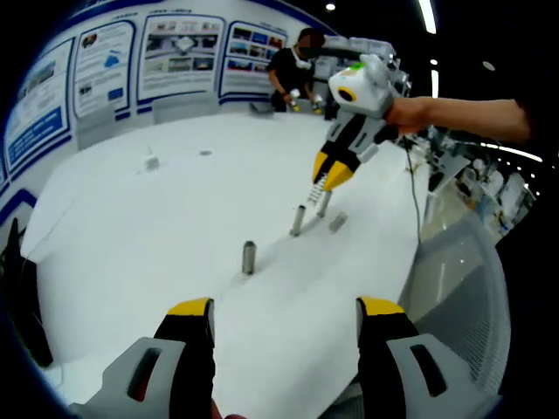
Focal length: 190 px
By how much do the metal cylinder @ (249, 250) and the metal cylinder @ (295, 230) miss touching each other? Approximately 9 centimeters.
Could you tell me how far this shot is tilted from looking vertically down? Approximately 52 degrees.
